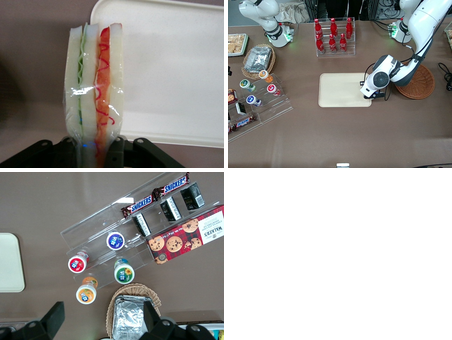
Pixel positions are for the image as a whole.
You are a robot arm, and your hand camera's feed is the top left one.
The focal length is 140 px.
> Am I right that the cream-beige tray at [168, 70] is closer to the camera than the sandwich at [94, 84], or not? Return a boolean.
false
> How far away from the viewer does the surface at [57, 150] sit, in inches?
About 4.0 in.
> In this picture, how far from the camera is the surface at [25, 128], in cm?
The camera is 30.5 cm from the surface at [25, 128].
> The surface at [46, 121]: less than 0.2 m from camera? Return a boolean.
false
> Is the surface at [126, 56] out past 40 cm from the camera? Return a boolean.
false
